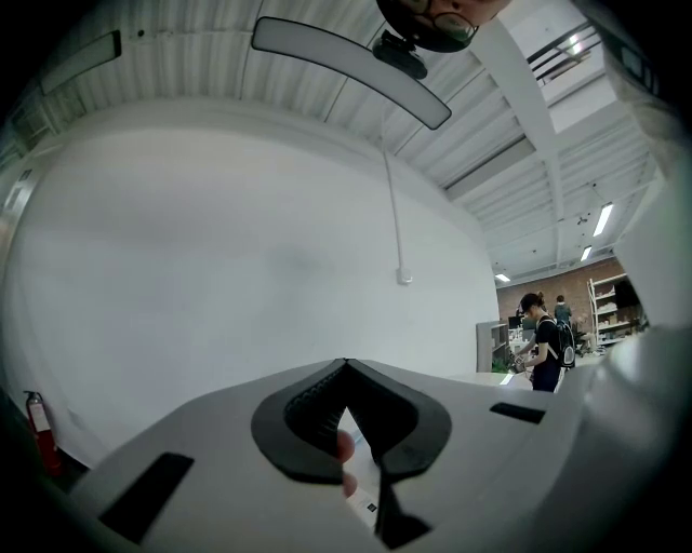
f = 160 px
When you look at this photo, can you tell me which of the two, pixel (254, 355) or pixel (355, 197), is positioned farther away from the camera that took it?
Pixel (355, 197)
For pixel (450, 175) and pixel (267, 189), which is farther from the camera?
Pixel (450, 175)
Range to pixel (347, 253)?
799 mm
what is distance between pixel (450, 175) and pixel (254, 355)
2223 mm
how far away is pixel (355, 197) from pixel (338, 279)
537 mm
